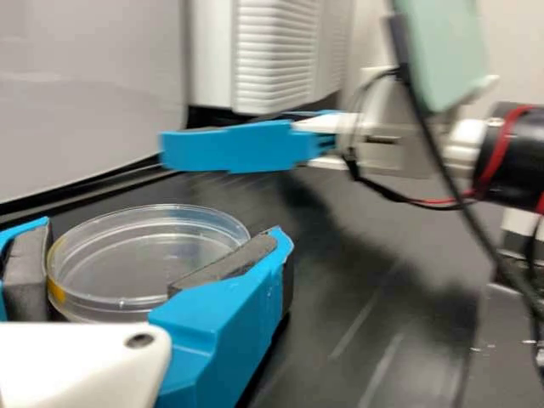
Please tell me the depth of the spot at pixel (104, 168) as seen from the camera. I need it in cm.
31.3 centimetres
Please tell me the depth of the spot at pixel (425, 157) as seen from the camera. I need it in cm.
23.1 centimetres
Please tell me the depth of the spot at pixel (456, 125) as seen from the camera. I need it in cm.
22.9 centimetres
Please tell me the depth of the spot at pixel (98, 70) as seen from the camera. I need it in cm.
29.1 centimetres
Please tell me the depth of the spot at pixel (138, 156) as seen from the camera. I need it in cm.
34.5 centimetres
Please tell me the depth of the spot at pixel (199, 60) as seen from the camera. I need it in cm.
39.4 centimetres
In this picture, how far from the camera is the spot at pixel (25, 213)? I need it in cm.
25.2 centimetres
